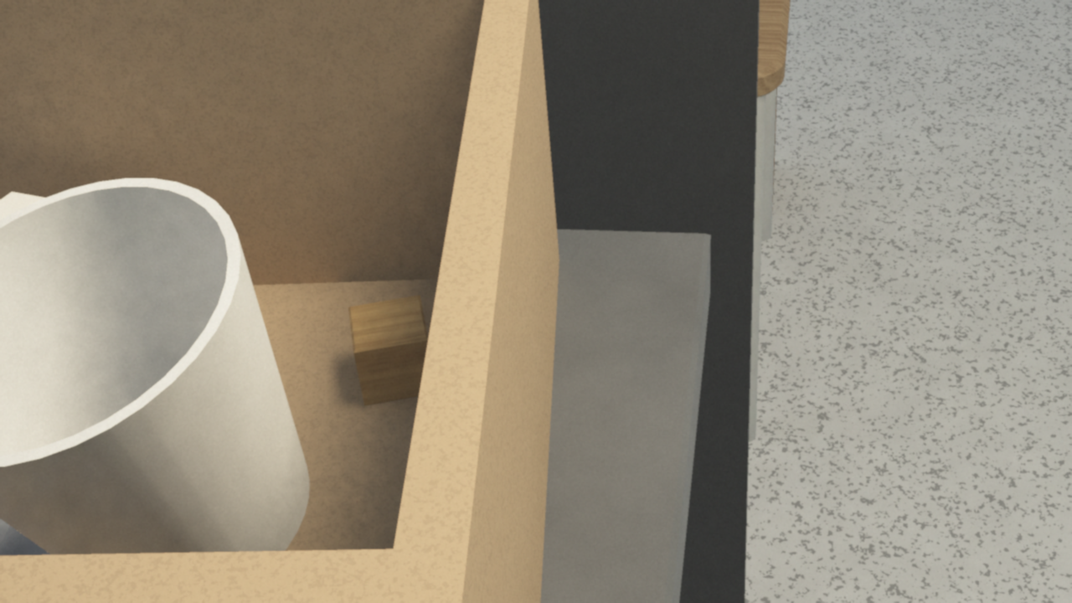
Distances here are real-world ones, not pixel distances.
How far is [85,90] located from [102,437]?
20.9 centimetres

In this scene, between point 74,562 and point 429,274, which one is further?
point 429,274

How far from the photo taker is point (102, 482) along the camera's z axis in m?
0.30

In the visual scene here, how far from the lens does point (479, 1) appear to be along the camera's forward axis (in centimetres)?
43.4

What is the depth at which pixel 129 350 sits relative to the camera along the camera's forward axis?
371mm

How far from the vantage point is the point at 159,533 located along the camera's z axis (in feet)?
1.04

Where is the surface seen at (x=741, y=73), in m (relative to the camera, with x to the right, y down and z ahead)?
(0.111, -0.123, 0.753)

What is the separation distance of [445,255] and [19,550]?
176mm

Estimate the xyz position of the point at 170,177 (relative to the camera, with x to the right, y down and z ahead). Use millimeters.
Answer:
(-126, -43, 480)

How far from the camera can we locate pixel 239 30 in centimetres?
44.4

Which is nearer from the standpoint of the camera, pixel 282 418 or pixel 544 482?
pixel 282 418

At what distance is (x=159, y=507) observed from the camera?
1.021 ft

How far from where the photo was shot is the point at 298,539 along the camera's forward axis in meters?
0.41

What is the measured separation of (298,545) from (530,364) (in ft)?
0.30

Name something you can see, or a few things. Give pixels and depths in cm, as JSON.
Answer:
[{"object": "cup", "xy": [110, 340], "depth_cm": 36.8}]

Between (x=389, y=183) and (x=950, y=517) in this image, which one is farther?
(x=950, y=517)

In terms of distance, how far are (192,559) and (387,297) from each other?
0.834ft

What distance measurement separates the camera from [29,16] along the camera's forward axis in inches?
17.49
